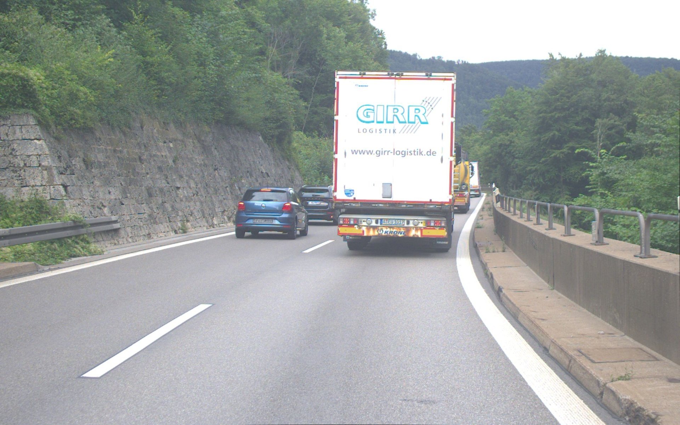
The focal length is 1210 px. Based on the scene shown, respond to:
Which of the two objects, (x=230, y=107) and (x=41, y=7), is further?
(x=230, y=107)

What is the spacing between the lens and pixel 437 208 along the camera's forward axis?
24.9 meters

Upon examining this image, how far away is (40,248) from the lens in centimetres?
2340

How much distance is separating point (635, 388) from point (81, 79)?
2194cm

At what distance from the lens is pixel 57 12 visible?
110 ft

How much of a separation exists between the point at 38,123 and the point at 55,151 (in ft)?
2.30

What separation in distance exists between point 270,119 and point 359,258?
2680 centimetres

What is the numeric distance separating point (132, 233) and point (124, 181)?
158 cm

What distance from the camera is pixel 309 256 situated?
26.3 meters

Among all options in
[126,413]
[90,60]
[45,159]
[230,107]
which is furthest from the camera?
[230,107]

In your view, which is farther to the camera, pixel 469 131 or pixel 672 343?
pixel 469 131

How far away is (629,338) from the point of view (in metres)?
11.3

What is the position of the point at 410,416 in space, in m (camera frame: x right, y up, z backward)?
(0.50, -1.43, -8.39)

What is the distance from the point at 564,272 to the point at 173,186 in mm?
20936

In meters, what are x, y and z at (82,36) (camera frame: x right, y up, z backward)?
(-6.44, 4.30, -30.61)

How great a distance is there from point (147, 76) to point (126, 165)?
5723 mm

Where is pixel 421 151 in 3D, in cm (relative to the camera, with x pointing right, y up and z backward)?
(173, 115, -2487)

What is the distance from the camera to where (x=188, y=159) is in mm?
38350

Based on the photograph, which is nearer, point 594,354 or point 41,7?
point 594,354

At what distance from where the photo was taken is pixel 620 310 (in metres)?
11.9

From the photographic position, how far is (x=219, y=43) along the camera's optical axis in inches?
1765

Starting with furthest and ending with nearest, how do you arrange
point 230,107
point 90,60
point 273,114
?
point 273,114 → point 230,107 → point 90,60

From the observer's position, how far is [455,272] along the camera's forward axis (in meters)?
22.5
